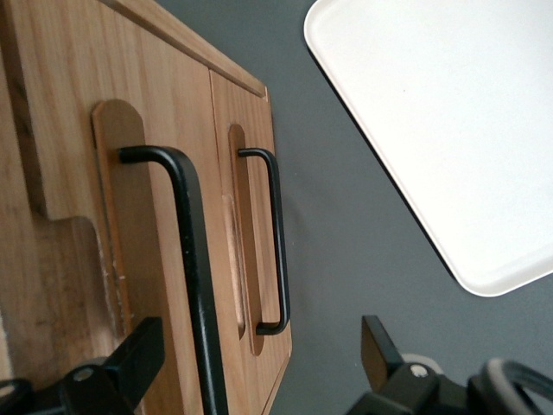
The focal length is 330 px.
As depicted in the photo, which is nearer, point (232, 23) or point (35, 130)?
point (35, 130)

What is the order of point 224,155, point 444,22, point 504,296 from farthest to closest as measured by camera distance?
point 504,296 > point 444,22 > point 224,155

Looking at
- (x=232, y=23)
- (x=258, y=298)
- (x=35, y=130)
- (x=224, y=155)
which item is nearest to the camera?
(x=35, y=130)

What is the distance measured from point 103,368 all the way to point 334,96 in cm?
36.3

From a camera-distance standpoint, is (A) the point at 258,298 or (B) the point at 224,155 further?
(A) the point at 258,298

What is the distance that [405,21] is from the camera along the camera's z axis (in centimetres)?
36.1

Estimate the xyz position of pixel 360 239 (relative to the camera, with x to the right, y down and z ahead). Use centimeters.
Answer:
(9.9, 3.9, 41.1)

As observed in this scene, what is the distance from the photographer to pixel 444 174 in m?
0.38

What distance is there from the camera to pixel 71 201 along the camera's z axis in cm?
12.4

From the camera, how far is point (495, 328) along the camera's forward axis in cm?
38.7

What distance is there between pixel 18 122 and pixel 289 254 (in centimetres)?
35.7

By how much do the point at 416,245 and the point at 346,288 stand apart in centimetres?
10.2

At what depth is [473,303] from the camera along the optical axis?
389 mm

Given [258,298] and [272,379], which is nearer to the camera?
[258,298]

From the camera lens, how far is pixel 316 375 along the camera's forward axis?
1.485 feet

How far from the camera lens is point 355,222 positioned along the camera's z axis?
0.41 metres

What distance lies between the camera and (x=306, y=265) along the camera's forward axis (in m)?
0.43

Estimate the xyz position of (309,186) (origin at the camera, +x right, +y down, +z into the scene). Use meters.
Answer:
(0.037, -0.027, 0.417)

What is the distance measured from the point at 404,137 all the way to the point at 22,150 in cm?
35.8

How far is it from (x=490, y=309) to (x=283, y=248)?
267mm

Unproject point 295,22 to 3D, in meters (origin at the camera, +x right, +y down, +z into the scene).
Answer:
(0.018, -0.220, 0.391)

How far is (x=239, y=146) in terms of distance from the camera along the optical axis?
0.30m

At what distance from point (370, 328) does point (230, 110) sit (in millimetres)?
222
